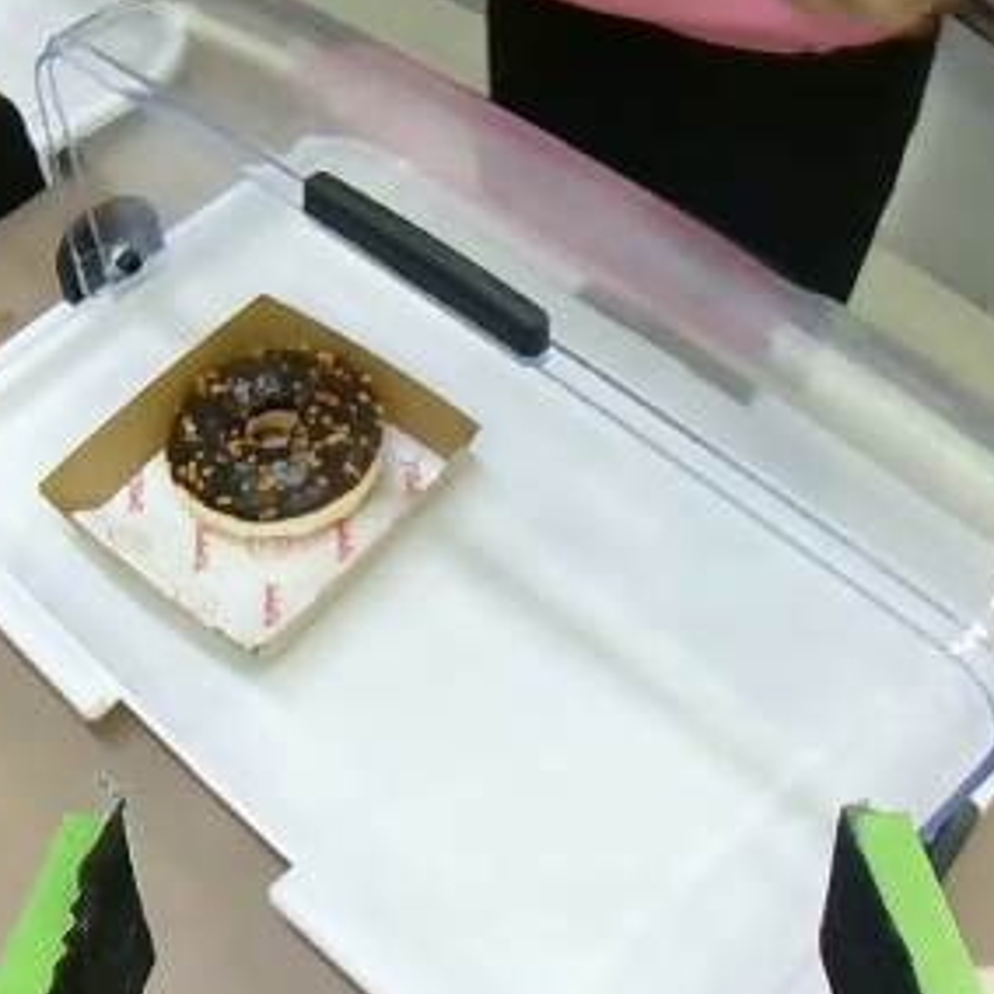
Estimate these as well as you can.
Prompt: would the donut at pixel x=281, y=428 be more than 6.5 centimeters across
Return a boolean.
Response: true

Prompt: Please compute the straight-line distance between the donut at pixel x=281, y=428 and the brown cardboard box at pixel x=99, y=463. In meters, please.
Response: 0.081 meters

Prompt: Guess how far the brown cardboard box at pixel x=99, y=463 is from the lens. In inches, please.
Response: 21.0 inches

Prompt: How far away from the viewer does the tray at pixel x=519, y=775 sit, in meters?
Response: 0.474 meters

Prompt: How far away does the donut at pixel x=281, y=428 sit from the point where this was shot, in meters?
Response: 0.537 meters

